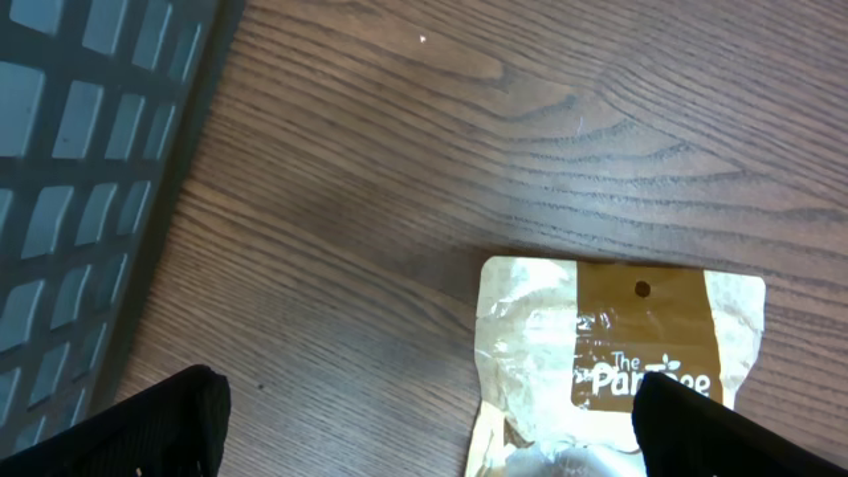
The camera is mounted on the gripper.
Operator: Tell me how far into the scene the brown snack bag at 587,325 sits, measured from the camera. (Unit: mm) A rough figure will do. Don't use digits.
Robot: one hundred ninety-one millimetres
Operator: Quick one: lateral offset from the jaws to the brown snack bag at 587,325? (Unit: mm) A rough figure will do. Don't use digits.
Robot: seventy-three millimetres to the right
